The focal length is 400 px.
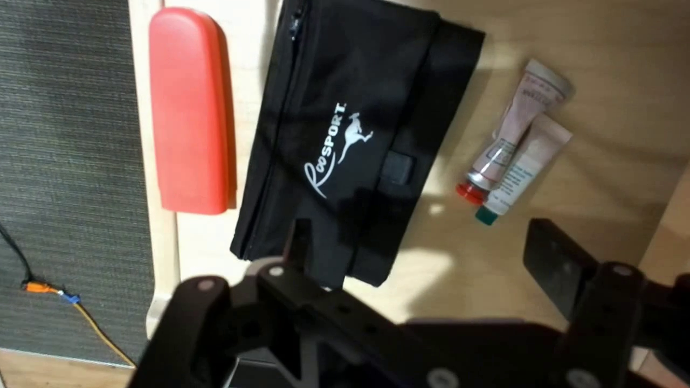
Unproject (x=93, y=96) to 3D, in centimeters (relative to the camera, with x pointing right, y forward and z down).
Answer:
(-61.3, 95.6, -23.8)

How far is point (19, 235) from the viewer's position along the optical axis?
1146 millimetres

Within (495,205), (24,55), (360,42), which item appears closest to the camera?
(360,42)

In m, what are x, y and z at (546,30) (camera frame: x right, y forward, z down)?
(0.102, 0.203, -0.084)

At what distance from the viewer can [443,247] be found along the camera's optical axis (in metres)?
0.261

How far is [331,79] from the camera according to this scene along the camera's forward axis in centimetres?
20.6

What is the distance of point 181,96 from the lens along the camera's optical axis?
0.709ft

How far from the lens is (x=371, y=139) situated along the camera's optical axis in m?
0.223

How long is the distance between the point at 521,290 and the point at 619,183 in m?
0.090

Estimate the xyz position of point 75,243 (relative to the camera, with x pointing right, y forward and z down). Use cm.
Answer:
(-78.7, 114.7, 14.1)

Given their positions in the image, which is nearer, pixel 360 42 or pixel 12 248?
pixel 360 42

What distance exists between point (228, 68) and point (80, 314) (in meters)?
1.377

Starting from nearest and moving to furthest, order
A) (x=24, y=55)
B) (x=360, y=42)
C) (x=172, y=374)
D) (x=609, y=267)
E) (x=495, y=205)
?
(x=172, y=374)
(x=609, y=267)
(x=360, y=42)
(x=495, y=205)
(x=24, y=55)

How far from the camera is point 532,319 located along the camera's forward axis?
27.8 centimetres

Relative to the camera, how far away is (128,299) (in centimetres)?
121.8

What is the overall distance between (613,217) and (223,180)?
0.238 meters

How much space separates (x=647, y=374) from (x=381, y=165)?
0.168 m

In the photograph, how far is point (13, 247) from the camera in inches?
45.93

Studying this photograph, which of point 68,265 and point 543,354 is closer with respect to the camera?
point 543,354

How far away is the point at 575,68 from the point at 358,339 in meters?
0.199

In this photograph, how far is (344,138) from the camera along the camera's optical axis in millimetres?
222

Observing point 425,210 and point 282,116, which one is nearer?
point 282,116
